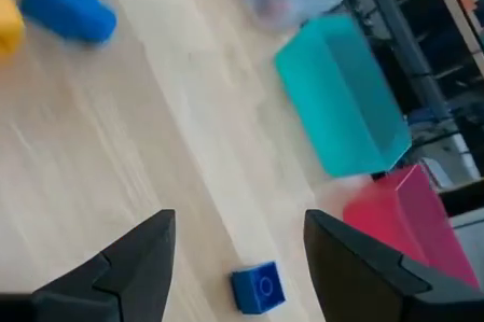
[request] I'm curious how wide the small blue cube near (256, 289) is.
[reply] I'd put it at 3.8 centimeters.
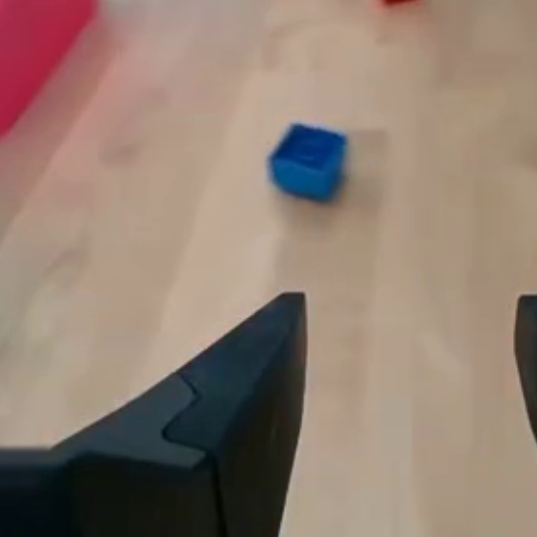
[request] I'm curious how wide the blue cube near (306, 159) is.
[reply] I'd put it at 3.9 centimeters.
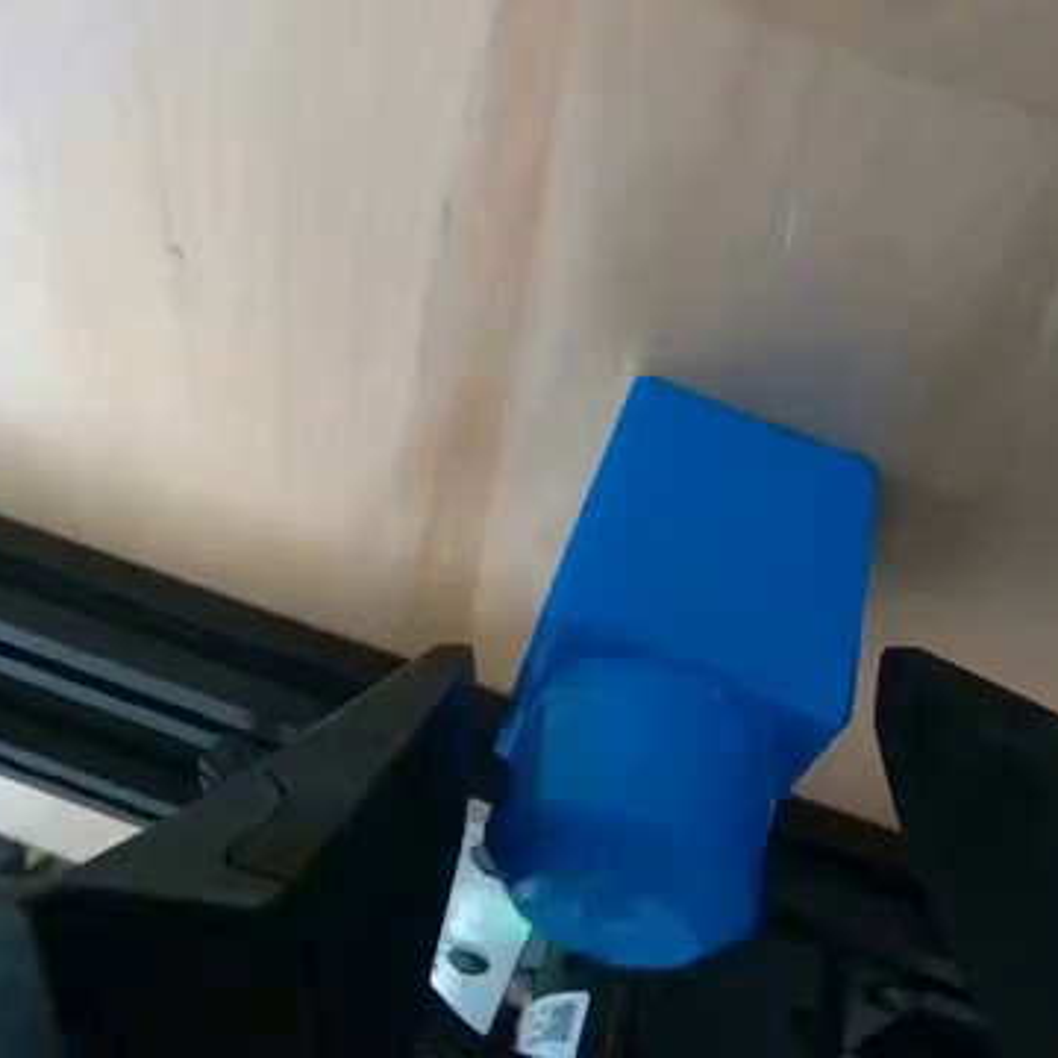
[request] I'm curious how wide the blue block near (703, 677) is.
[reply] I'd put it at 3.0 centimeters.
